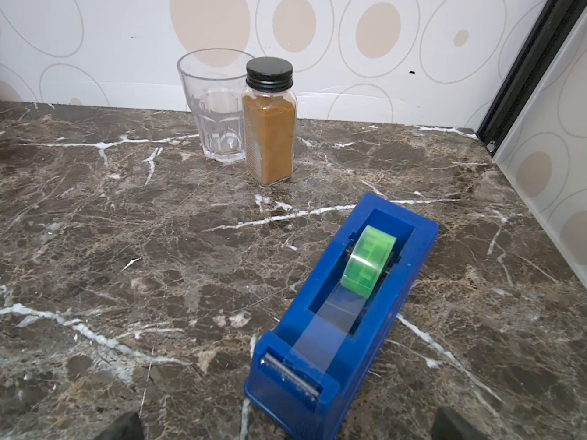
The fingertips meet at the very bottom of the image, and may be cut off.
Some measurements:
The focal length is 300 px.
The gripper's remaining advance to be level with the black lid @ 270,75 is 9.0 inches.
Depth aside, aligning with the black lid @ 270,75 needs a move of 0.6 inches to the left and 4.2 inches up.
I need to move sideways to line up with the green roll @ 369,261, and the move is 1.9 inches to the right.
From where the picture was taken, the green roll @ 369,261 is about 6.8 inches away.
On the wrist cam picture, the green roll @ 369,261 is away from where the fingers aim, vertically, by 0.3 inches up.
